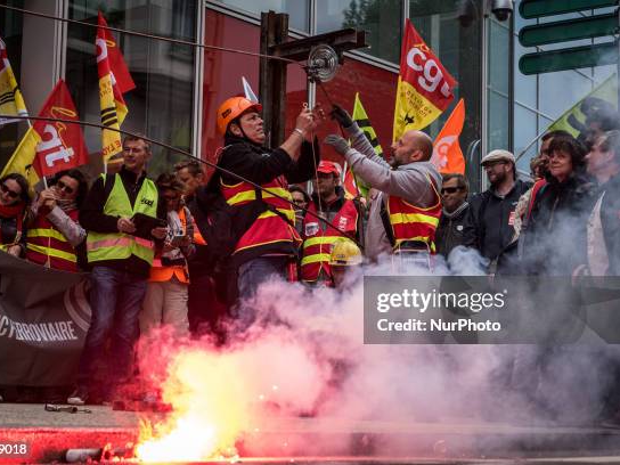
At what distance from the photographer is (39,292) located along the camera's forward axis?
24.3 ft

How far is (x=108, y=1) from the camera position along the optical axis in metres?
11.1

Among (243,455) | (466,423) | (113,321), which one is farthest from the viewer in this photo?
(113,321)

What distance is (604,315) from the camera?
6.03 meters

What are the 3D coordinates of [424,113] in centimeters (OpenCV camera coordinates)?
(113, -117, 1025)

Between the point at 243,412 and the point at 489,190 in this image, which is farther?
the point at 489,190

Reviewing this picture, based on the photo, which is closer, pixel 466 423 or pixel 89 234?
pixel 466 423

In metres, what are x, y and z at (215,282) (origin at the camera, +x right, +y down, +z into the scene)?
(-0.64, 0.33, 7.03)

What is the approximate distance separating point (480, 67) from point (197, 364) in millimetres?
13290

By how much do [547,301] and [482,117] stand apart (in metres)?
12.2

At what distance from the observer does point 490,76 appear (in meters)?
18.4

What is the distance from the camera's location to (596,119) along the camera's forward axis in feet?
22.4

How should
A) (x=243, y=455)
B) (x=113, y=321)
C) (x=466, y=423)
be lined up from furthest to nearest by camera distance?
(x=113, y=321) → (x=466, y=423) → (x=243, y=455)

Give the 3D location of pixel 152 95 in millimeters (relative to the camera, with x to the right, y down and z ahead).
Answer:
(-1754, -1526, 11563)

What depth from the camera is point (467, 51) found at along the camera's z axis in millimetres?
17759

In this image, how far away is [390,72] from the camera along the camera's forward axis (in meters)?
15.2

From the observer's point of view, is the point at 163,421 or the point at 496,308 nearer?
the point at 163,421

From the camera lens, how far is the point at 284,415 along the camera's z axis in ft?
19.7

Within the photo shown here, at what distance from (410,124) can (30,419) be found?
229 inches

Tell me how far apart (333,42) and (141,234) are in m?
1.93

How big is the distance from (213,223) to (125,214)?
115 cm

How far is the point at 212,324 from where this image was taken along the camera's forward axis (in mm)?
7557

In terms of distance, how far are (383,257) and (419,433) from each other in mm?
1309
